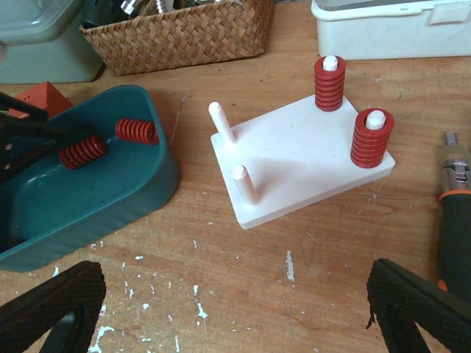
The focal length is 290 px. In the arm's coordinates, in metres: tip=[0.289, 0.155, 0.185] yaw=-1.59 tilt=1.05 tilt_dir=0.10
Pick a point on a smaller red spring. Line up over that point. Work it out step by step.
Smaller red spring: pixel (135, 130)
Where the gripper would land: (283, 322)
Gap right in the picture ~ -0.161 m
Gap up in the picture ~ 0.213 m
Picture right, in the arm's axes = (cos(yaw), sin(yaw)) = (cos(-1.59), sin(-1.59)) = (-0.019, -1.000)
Picture up, in the arm's axes = (-sin(yaw), cos(yaw)) = (1.000, -0.019)
Move = gap right * picture right + gap up * picture up = -0.161 * (-0.019, -1.000) + 0.213 * (1.000, -0.019) = (0.216, 0.157) m
New position = tip + move = (0.289, 0.155) + (0.216, 0.157) = (0.505, 0.312) m
Distance to move = sqrt(0.216**2 + 0.157**2) = 0.267 m
Lined up before moving (within 0.02 m)? 0.267 >= 0.02, so no
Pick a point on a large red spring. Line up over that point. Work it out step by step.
Large red spring: pixel (329, 82)
Where the gripper would land: (283, 322)
Gap right in the picture ~ 0.069 m
Gap up in the picture ~ 0.204 m
Picture right, in the arm's axes = (cos(yaw), sin(yaw)) = (cos(-1.59), sin(-1.59)) = (-0.019, -1.000)
Picture up, in the arm's axes = (-sin(yaw), cos(yaw)) = (1.000, -0.019)
Move = gap right * picture right + gap up * picture up = 0.069 * (-0.019, -1.000) + 0.204 * (1.000, -0.019) = (0.203, -0.073) m
New position = tip + move = (0.289, 0.155) + (0.203, -0.073) = (0.492, 0.082) m
Distance to move = sqrt(0.203**2 + (-0.073)**2) = 0.216 m
Lined up before moving (within 0.02 m)? 0.216 >= 0.02, so no
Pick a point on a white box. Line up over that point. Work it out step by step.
White box: pixel (360, 31)
Where the gripper would land: (283, 322)
Gap right in the picture ~ 0.119 m
Gap up in the picture ~ 0.286 m
Picture right, in the arm's axes = (cos(yaw), sin(yaw)) = (cos(-1.59), sin(-1.59)) = (-0.019, -1.000)
Picture up, in the arm's axes = (-sin(yaw), cos(yaw)) = (1.000, -0.019)
Move = gap right * picture right + gap up * picture up = 0.119 * (-0.019, -1.000) + 0.286 * (1.000, -0.019) = (0.284, -0.124) m
New position = tip + move = (0.289, 0.155) + (0.284, -0.124) = (0.573, 0.031) m
Distance to move = sqrt(0.284**2 + (-0.124)**2) = 0.310 m
Lined up before moving (within 0.02 m)? 0.310 >= 0.02, so no
